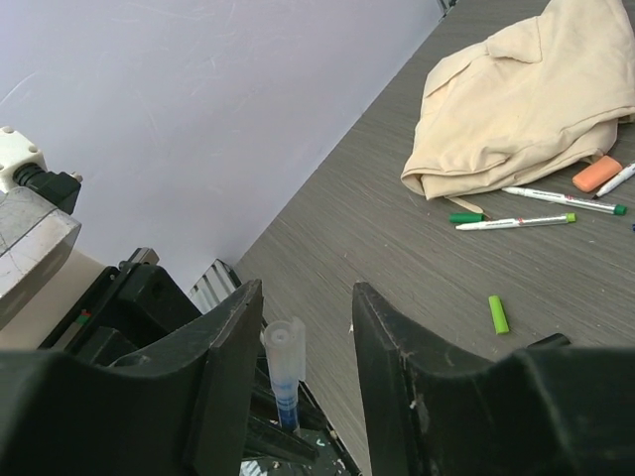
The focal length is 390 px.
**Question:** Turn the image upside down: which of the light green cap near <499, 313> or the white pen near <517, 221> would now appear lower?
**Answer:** The white pen.

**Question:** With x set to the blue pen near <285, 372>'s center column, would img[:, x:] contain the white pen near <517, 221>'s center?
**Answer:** Yes.

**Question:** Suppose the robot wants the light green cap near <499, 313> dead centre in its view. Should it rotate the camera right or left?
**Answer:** Right.

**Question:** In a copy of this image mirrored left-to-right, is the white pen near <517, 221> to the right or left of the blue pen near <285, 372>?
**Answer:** Left.

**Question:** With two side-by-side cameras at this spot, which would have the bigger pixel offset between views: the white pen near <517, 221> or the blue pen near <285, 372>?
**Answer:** The blue pen.

